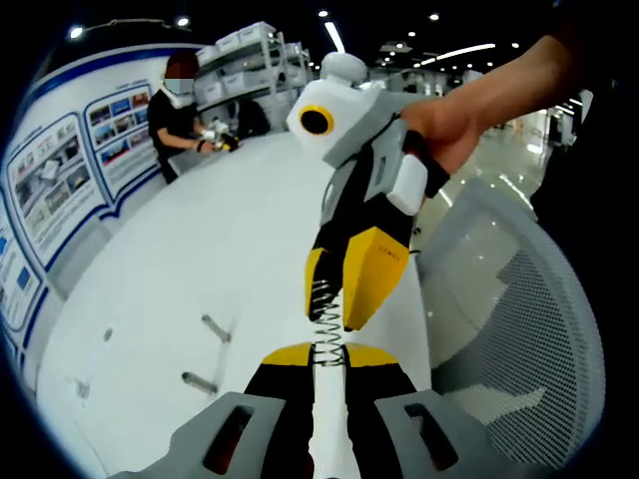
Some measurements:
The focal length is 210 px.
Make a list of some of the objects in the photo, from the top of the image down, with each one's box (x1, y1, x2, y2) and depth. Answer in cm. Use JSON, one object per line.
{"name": "white storage box", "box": [288, 65, 308, 87], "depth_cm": 234.6}
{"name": "white storage box", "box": [223, 70, 269, 96], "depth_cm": 169.0}
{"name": "white storage box", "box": [195, 81, 224, 105], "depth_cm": 171.7}
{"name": "metal cylinder", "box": [202, 314, 232, 343], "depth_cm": 24.3}
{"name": "metal cylinder", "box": [182, 372, 219, 394], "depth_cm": 15.8}

